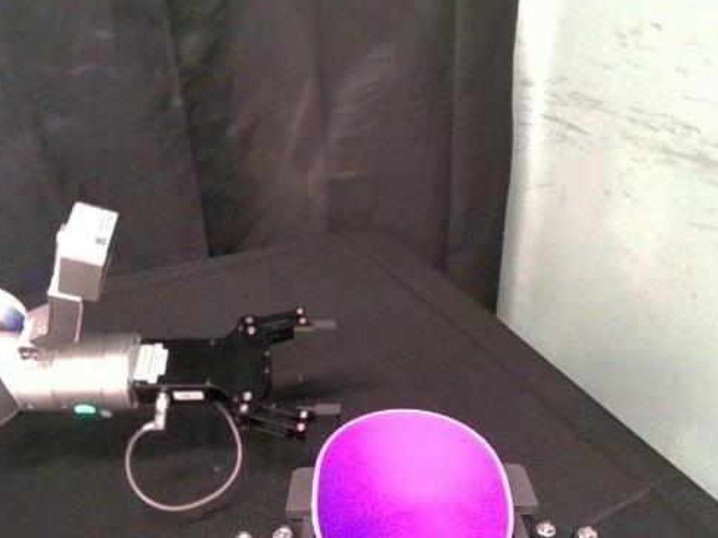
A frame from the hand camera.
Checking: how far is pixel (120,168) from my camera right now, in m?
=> Approximately 0.761 m.
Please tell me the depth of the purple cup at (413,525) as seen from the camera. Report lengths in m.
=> 0.169 m, roughly.
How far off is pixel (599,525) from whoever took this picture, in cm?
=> Close to 42.7 cm.
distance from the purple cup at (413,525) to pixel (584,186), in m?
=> Around 0.832 m.
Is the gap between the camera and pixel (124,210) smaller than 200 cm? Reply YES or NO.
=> YES
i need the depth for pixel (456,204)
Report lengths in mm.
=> I'd estimate 961 mm.
